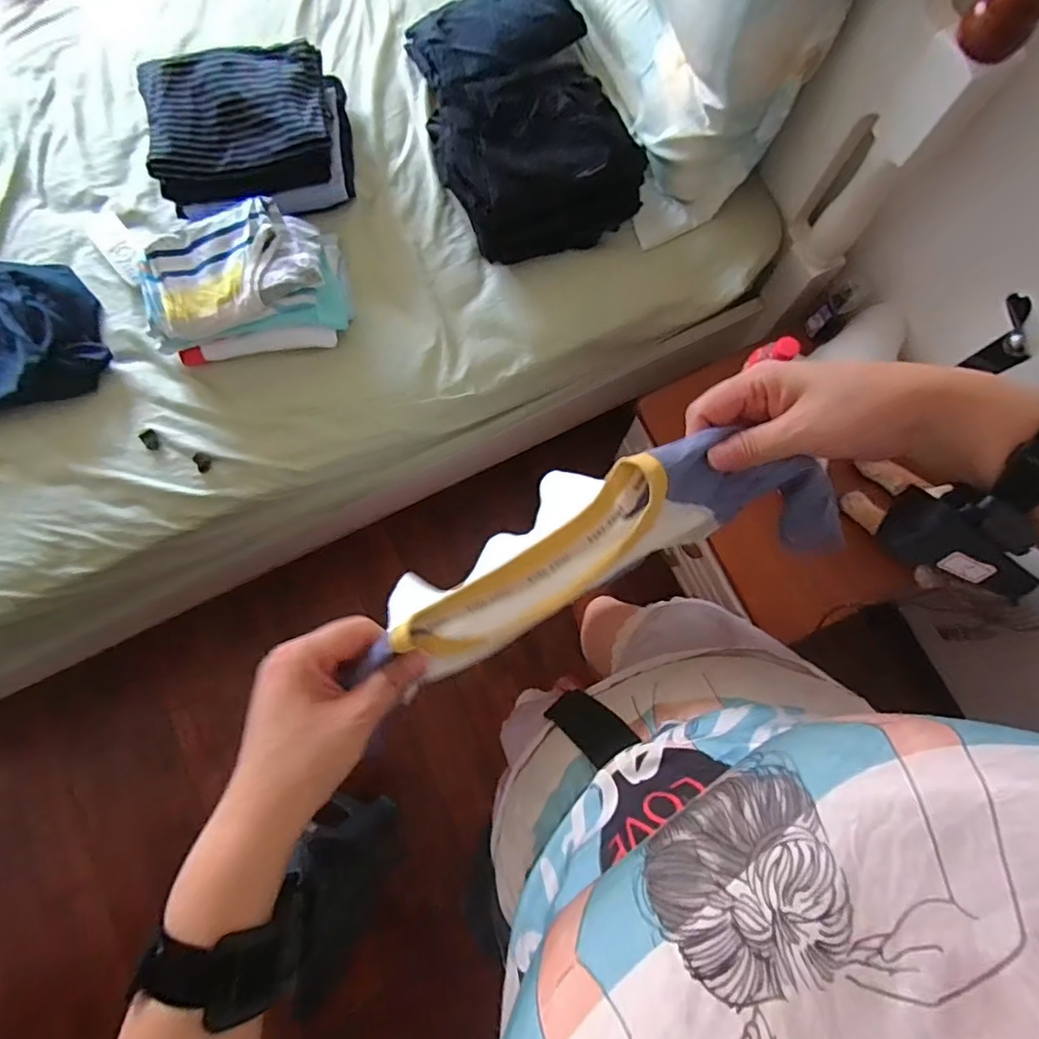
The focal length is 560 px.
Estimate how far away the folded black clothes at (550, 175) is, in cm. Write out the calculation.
Opposite edges: (442, 185), (633, 139)
Real size ≈ 29.3 cm
Size in the image = √((633 − 442)² + (185 − 139)²) = 196 px
Distance from the camera = focal length × real size / size in the image = 560 × 29.3 / 196 = 83.7 cm
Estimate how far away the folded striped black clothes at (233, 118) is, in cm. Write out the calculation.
Opposite edges: (148, 132), (352, 132)
Real size ≈ 30.4 cm
Size in the image = 352 − 148 = 204 px
Distance from the camera = focal length × real size / size in the image = 560 × 30.4 / 204 = 83.5 cm
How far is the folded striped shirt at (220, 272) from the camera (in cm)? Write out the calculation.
Opposite edges: (144, 306), (317, 231)
Real size ≈ 25.9 cm
Size in the image = √((317 − 144)² + (306 − 231)²) = 189 px
Distance from the camera = focal length × real size / size in the image = 560 × 25.9 / 189 = 76.7 cm
